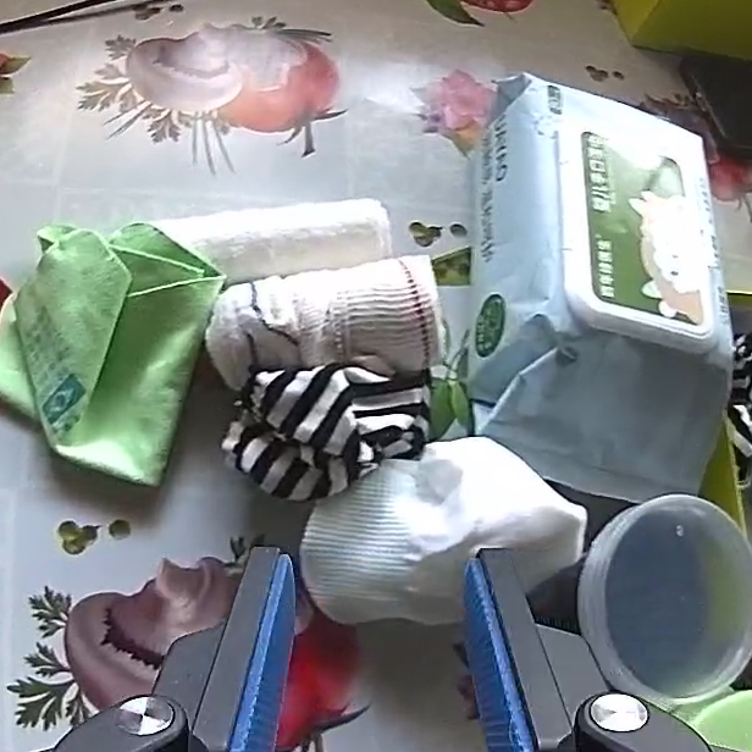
Input: Once the picture is rotated 180 degrees, which would have the smaller top-origin y pixel value, the striped sock at column 322, row 424 or the rolled beige bandage?
Output: the striped sock
Input: Gust hitting the green cloth at column 103, row 344 on its outward-facing side: would it move left or right in the photo?
Output: right
Input: In top-left-origin pixel coordinates, is the y of the white sock at column 432, row 534 minus the y of the white towel roll negative or positive?
Output: positive
